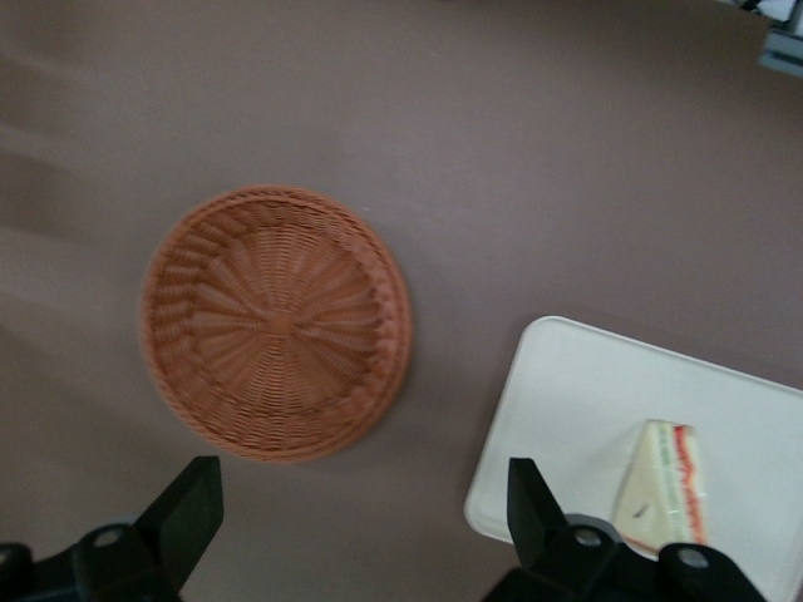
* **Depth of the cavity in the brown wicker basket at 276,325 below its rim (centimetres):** 4.8
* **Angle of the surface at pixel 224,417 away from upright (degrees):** 40
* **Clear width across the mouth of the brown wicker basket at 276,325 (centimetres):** 27.5
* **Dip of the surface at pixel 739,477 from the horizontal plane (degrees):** 0
